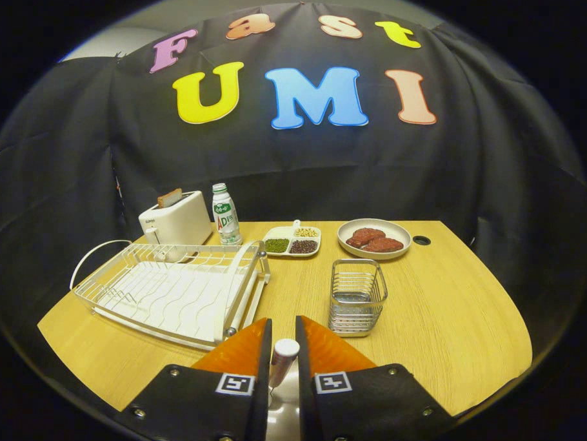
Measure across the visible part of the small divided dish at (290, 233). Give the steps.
Actual size ≈ 15.9 cm
Opposite edges: (263, 238), (320, 238)
Apparent size = 320 - 263 = 57 px
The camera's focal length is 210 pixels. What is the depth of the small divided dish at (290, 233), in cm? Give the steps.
Distance from the camera = focal length · actual size / apparent size = 210 · 15.9 / 57 = 58.6 cm
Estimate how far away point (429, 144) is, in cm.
59.3
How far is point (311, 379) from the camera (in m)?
0.069
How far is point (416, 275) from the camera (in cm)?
38.4
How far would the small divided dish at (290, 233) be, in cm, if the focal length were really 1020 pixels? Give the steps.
Distance from the camera = focal length · actual size / apparent size = 1020 · 15.9 / 57 = 284.5 cm
